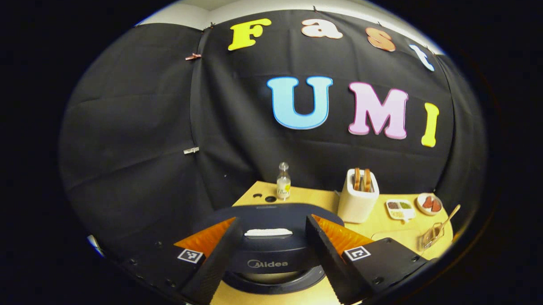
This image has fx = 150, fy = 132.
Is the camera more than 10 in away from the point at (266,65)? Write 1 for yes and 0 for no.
1
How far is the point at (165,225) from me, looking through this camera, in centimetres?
55.8 cm.
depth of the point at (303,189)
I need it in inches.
28.7 in.
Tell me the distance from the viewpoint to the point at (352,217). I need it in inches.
16.6 in.
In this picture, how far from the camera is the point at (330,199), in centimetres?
61.3 cm.
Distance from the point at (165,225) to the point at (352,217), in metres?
0.962 m.
